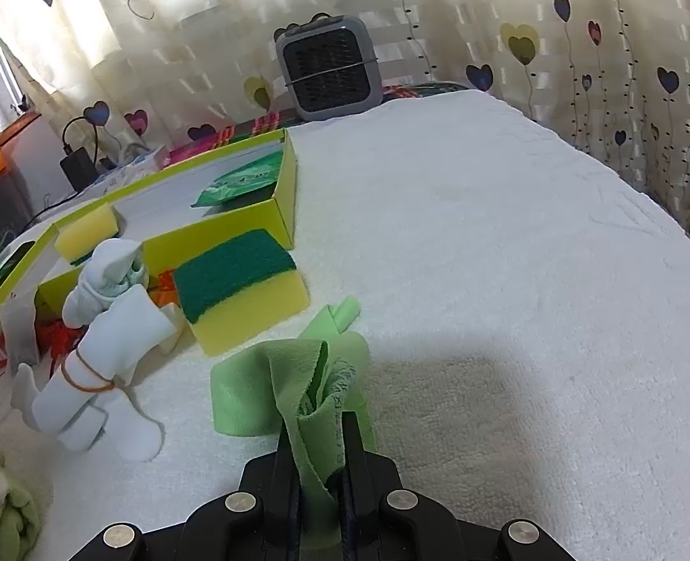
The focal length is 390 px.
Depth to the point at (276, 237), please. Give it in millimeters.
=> 223 millimetres.
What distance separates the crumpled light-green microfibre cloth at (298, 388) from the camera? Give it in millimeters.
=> 102 millimetres.
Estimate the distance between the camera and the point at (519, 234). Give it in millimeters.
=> 195 millimetres.
